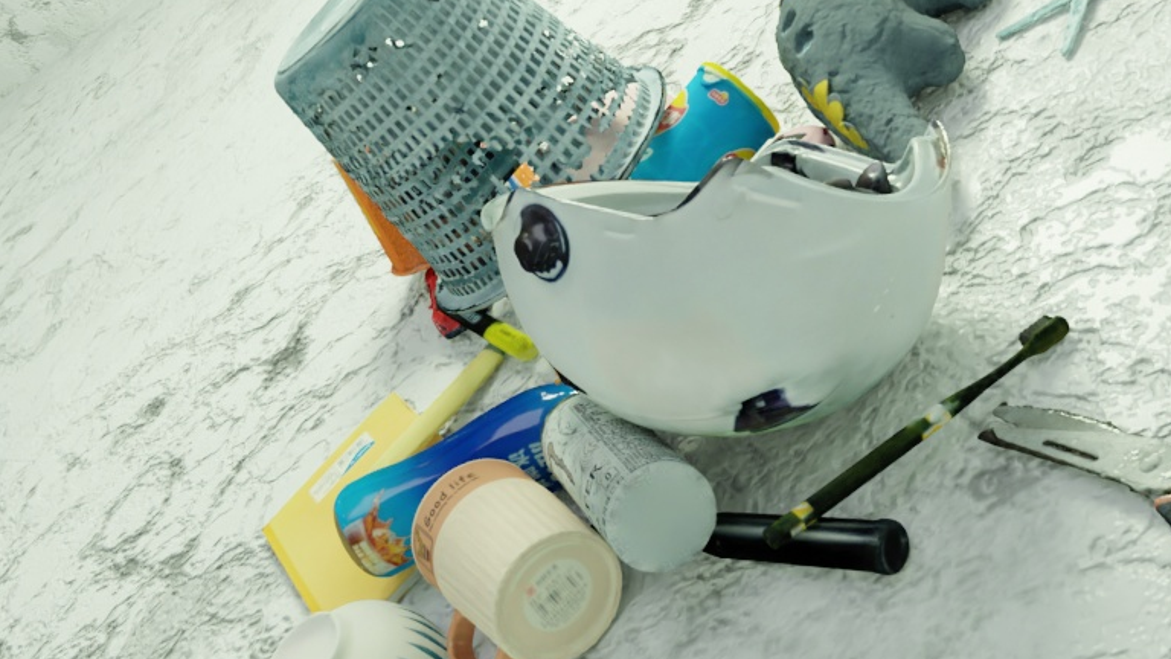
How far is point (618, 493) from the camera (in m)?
0.72
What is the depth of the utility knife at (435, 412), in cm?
98.6
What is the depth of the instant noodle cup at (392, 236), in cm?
115.1
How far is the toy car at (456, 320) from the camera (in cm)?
110.6
